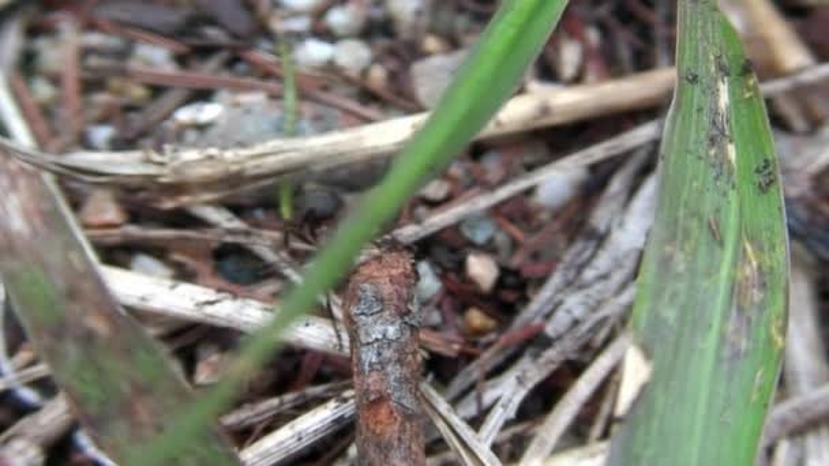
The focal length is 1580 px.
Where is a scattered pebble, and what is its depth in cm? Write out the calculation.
Position in the image: (435, 75)
Edges: (417, 100), (462, 49)
Size in pixels = √((462 - 417)² + (100 - 49)²) = 68 px
Physical size ≈ 1.1 cm
Depth = focal length · physical size / size in pixels = 1580 · 1.1 / 68 = 25.6 cm
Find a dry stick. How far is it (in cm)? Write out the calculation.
Position in the image: (531, 181)
Edges: (392, 236), (659, 124)
Size in pixels = √((659 - 392)² + (236 - 124)²) = 290 px
Physical size ≈ 4.4 cm
Depth = focal length · physical size / size in pixels = 1580 · 4.4 / 290 = 24.0 cm
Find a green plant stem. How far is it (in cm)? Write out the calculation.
Position in the image: (288, 121)
Edges: (287, 220), (288, 44)
Size in pixels = √((288 - 287)² + (220 - 44)²) = 176 px
Physical size ≈ 2.7 cm
Depth = focal length · physical size / size in pixels = 1580 · 2.7 / 176 = 24.2 cm
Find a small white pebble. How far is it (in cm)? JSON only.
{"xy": [559, 188], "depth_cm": 24.2}
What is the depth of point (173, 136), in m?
0.24
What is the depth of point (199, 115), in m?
0.24
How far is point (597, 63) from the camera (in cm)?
25.4
